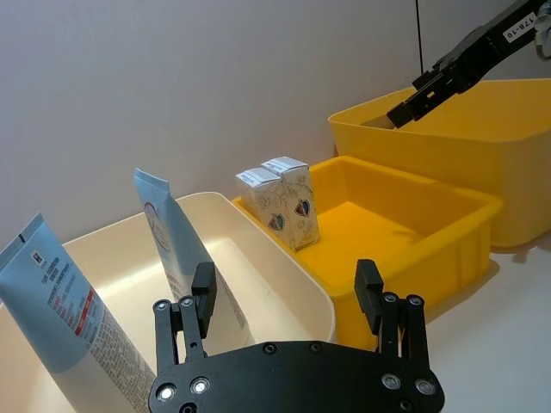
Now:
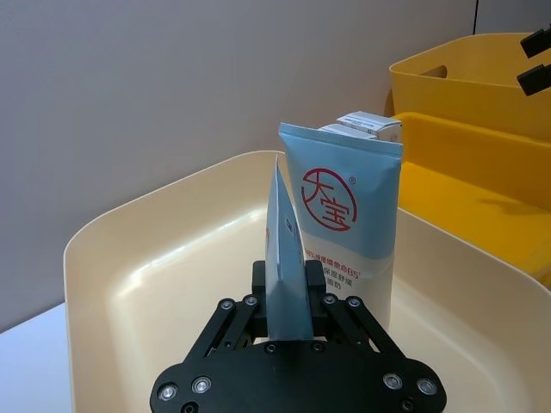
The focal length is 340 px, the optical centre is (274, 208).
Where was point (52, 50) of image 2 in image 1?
[22, 117]
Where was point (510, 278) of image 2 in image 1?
[321, 297]
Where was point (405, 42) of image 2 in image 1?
[345, 95]
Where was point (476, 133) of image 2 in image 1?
[387, 174]
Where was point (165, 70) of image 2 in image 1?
[114, 129]
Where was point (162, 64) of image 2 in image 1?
[111, 124]
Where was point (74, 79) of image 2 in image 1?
[39, 138]
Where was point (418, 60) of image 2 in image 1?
[362, 110]
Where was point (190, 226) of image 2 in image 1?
[141, 258]
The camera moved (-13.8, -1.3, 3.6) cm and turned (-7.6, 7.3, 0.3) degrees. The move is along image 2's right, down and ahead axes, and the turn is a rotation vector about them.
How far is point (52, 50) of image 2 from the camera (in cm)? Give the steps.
Match in image 1: (22, 117)
Lens distortion: small
With the camera's turn undone = (22, 117) rotated by (7.6, -7.3, -0.3) degrees = (-69, 54)
Parallax in x = -69 − 52 = -121 px
Pixels from centre = -69 − 274 = -343 px
Depth = (focal length × move right − pixels from centre × move ahead) / parallax = (340 × (-13.8) − (-343) × 3.6) / (-121) = (-4692 − (-1234.8)) / (-121) = -3457.2 / (-121) = 28.6 cm
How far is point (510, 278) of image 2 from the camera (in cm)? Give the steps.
Match in image 1: (321, 297)
Lens distortion: small
With the camera's turn undone = (321, 297) rotated by (7.6, -7.3, -0.3) degrees = (277, 249)
Parallax in x = 277 − 510 = -233 px
Pixels from centre = 277 − 274 = 3 px
Depth = (focal length × move right − pixels from centre × move ahead) / parallax = (340 × (-13.8) − 3 × 3.6) / (-233) = (-4692 − 10.8) / (-233) = -4702.8 / (-233) = 20.2 cm
